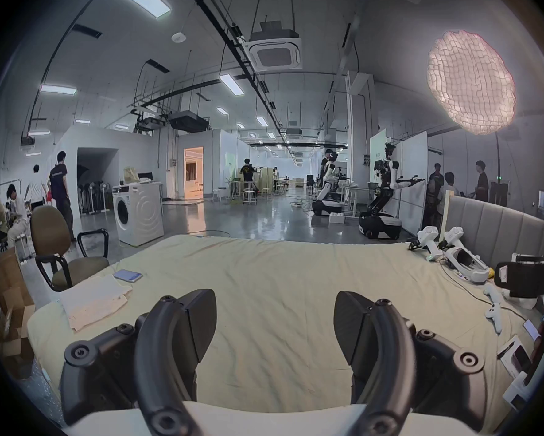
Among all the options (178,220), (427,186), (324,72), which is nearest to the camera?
(427,186)

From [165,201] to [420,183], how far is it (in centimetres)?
772.7

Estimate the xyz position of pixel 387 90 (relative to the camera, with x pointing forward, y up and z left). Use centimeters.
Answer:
(433.0, 475.7, -423.5)

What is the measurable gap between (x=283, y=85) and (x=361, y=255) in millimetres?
6935

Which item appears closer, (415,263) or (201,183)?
(415,263)

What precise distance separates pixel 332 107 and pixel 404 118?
10.063ft

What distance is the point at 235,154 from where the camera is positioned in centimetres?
704.9

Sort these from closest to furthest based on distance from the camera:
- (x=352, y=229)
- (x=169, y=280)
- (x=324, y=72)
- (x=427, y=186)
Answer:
1. (x=169, y=280)
2. (x=427, y=186)
3. (x=352, y=229)
4. (x=324, y=72)

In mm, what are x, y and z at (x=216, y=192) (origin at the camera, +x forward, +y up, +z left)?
(6306, 975, 2076)

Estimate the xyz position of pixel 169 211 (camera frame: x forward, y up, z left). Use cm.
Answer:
(454.8, 18.5, 301.0)

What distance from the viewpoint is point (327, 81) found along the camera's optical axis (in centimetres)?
476.6

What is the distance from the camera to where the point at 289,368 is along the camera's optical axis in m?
0.269

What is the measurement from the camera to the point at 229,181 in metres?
6.455

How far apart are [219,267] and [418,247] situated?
110.0cm

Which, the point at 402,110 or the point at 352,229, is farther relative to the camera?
the point at 402,110

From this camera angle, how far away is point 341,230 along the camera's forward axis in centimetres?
291.2

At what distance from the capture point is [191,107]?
5454mm

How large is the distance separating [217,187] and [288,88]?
4.834m

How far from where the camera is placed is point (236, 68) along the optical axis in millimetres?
3340

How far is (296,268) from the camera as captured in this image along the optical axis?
70.0 centimetres

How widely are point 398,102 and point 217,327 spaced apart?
8115 mm

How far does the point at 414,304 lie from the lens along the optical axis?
0.394 m

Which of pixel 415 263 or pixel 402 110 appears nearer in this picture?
pixel 415 263
